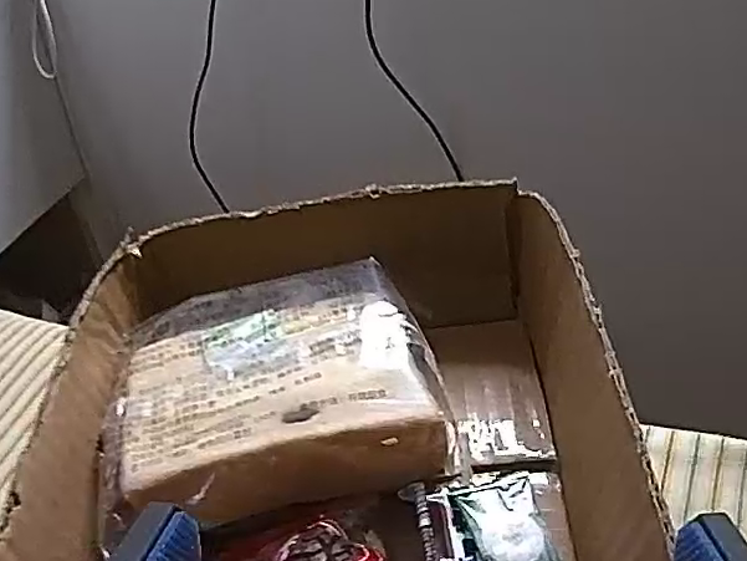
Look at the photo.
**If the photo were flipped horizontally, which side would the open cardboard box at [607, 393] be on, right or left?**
left

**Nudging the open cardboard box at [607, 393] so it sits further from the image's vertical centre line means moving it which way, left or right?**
right

